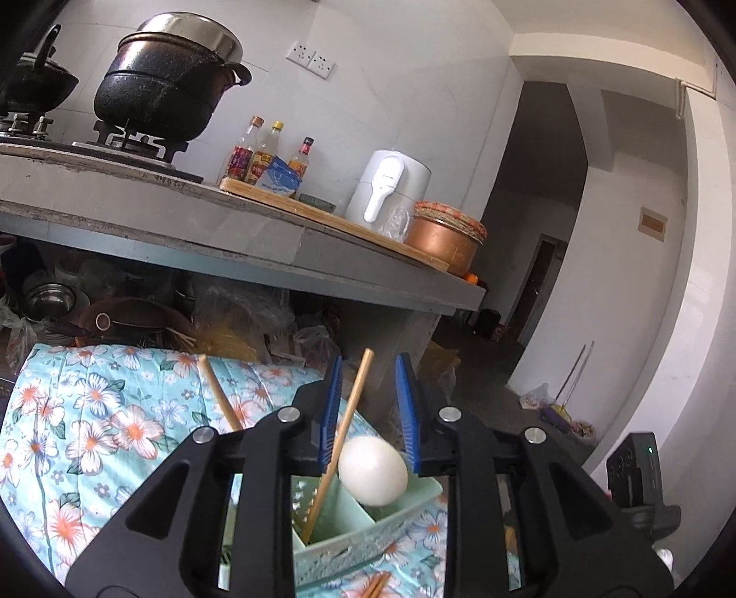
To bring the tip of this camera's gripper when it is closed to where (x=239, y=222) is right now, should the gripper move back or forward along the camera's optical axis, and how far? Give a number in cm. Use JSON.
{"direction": "forward", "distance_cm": 19.0}

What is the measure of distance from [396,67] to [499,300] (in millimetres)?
4424

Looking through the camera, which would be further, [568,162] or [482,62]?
[568,162]

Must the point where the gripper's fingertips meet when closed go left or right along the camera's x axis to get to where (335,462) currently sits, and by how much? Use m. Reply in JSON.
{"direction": "left", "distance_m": 0.026}

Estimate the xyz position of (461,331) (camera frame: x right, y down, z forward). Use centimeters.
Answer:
(139.1, 58.6, 409.9)

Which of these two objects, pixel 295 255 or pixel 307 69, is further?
pixel 307 69

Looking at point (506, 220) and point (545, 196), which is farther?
point (506, 220)

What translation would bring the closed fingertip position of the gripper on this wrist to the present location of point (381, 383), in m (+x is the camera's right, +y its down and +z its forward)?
(0.033, 0.215, 0.620)

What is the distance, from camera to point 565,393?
2.004m

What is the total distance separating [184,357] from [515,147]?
4528 millimetres

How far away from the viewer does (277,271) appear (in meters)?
0.409

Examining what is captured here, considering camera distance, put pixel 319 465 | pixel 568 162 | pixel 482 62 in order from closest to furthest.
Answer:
pixel 319 465, pixel 482 62, pixel 568 162

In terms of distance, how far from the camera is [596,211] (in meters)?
2.035

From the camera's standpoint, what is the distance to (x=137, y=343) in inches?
15.51

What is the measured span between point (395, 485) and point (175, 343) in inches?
20.63

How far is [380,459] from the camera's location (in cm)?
16.7

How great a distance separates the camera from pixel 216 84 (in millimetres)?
352

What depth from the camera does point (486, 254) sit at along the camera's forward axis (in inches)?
192.54

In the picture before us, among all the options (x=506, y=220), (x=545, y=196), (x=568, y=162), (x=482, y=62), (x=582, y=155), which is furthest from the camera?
(x=506, y=220)

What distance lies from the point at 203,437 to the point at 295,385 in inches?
16.20

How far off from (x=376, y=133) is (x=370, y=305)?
0.706 metres

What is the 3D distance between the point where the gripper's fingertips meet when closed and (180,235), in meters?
0.287

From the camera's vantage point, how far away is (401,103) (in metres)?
1.014

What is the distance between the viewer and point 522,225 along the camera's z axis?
175.52 inches

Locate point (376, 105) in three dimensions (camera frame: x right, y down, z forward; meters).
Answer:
(0.029, -0.752, 0.956)

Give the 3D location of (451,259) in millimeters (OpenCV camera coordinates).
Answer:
(207, -85, 688)

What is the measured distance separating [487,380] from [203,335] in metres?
2.573
